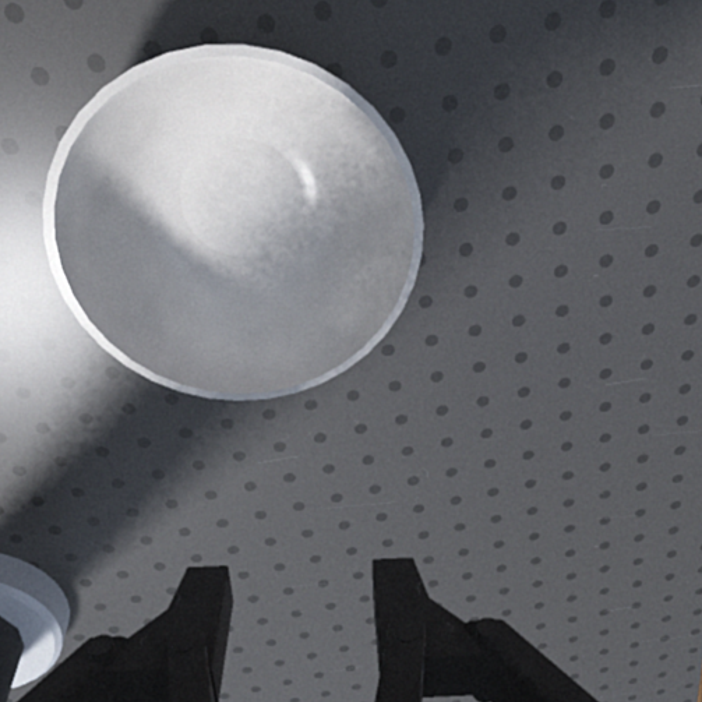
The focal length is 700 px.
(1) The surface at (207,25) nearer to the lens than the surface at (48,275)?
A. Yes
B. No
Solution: A
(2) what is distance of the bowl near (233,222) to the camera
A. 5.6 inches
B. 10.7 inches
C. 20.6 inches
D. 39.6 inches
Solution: B
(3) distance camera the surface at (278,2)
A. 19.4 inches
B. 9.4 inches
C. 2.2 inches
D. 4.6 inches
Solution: B
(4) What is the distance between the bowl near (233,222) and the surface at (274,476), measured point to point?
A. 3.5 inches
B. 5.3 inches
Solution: B
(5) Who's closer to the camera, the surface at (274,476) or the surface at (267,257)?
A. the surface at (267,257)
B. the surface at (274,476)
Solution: A
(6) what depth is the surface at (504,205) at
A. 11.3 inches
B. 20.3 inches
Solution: A
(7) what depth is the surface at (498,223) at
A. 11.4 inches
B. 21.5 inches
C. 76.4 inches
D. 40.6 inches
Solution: A
